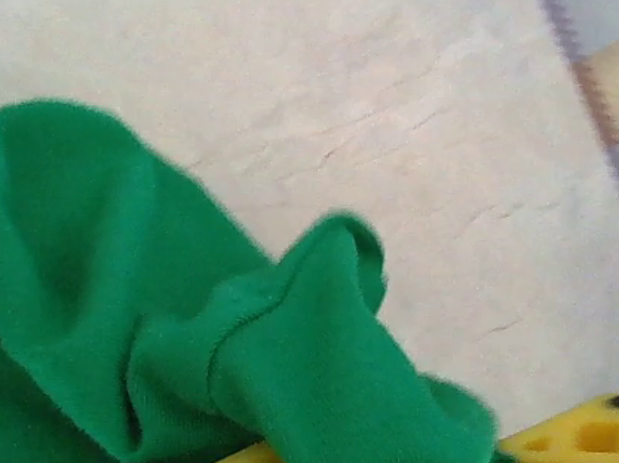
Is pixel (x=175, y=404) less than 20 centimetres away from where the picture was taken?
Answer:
yep
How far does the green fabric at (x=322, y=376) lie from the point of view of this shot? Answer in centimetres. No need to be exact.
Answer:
about 8 centimetres
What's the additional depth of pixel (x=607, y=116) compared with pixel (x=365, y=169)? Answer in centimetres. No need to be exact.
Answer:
about 25 centimetres
